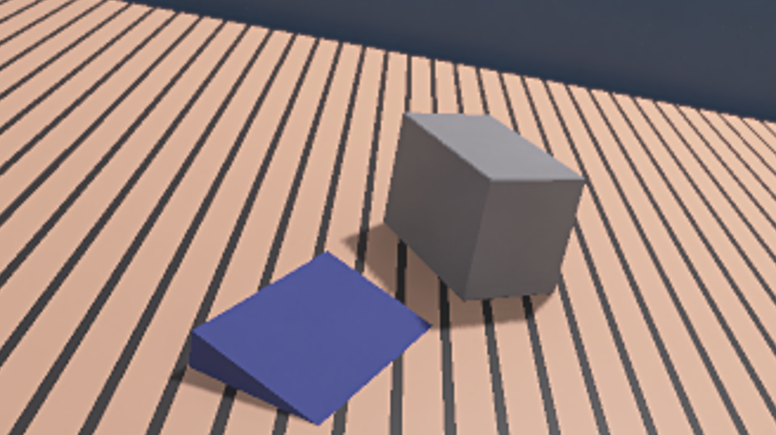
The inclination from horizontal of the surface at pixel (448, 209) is 90 deg.
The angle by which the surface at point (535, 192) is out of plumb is 1 deg.
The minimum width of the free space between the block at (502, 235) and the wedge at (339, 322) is 2.8 cm.
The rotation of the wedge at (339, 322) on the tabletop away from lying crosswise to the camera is 62 deg.
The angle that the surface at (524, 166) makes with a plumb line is 89 deg.
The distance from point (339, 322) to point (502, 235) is 8.3 cm.
